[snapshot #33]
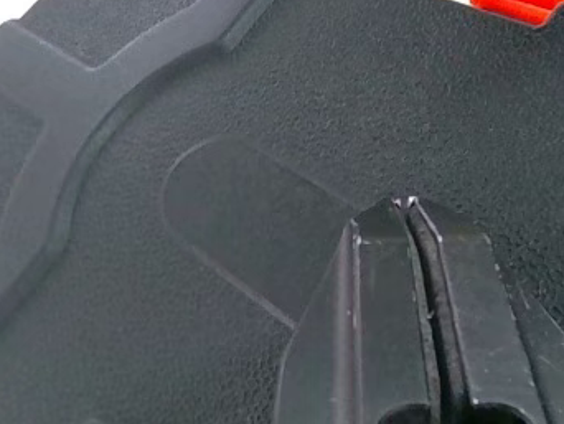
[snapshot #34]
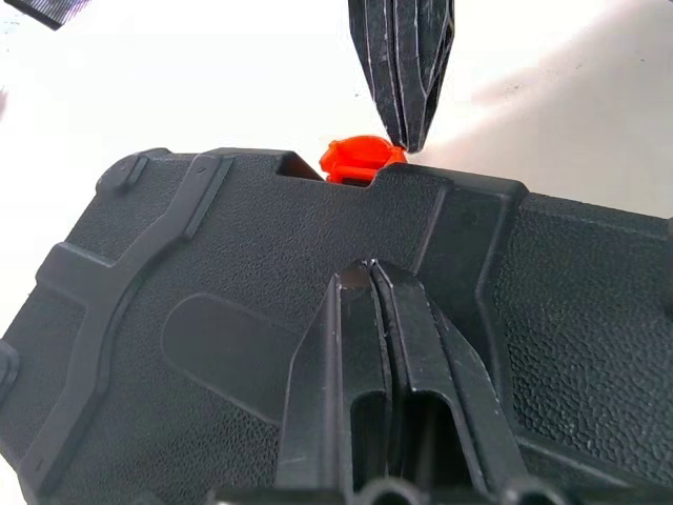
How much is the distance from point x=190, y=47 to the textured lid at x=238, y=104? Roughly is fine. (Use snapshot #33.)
2 centimeters.
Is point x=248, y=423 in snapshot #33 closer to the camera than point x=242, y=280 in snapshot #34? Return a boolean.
True
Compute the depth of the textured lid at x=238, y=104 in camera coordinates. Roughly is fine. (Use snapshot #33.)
13 centimeters.
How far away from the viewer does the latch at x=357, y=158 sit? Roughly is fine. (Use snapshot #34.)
13 centimeters.
